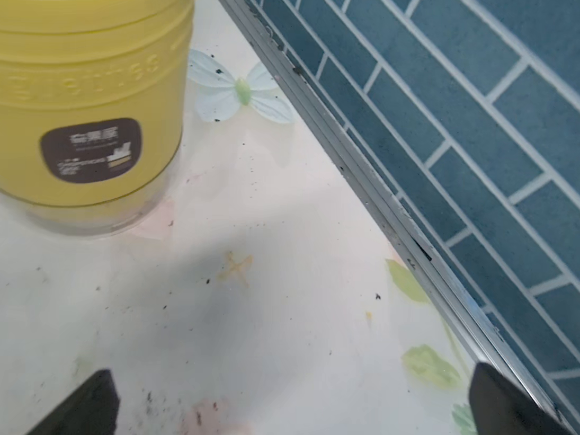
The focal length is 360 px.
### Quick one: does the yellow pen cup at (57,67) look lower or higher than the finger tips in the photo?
The yellow pen cup at (57,67) is higher in the photo.

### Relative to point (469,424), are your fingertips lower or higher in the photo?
The fingertips are higher in the photo.

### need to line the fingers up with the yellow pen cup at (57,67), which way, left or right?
Looks like left.

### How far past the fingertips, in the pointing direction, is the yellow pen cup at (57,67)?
Around 59 millimetres forward.

